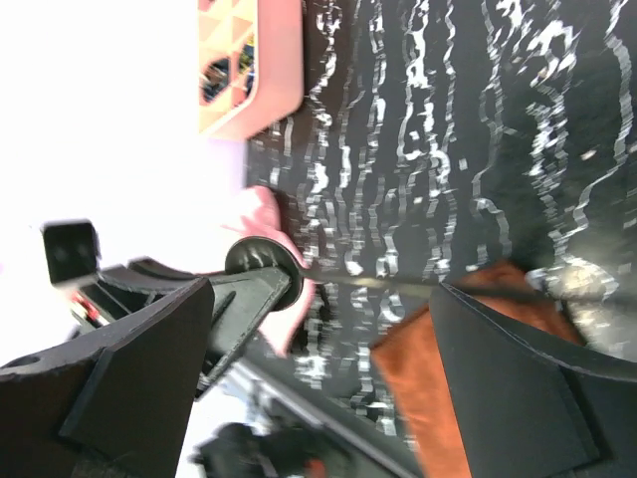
With the spot at column 423, row 63 set to zero depth, the spot at column 327, row 236 sits at 5 inches.
With the spot at column 484, row 131 set to zero depth, the spot at column 395, row 293 sits at 3 inches.
With the spot at column 574, row 195 set to zero depth, the spot at column 399, row 446 sits at 5 inches.
